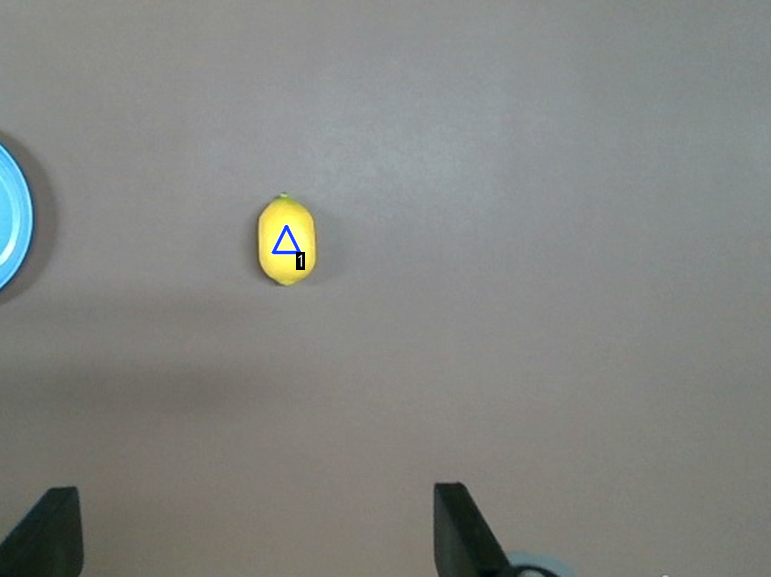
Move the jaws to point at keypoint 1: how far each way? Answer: Roughly 0.3 centimetres to the right and 4.4 centimetres up.
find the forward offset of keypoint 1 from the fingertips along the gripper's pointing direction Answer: Keypoint 1 is 43.0 centimetres ahead.
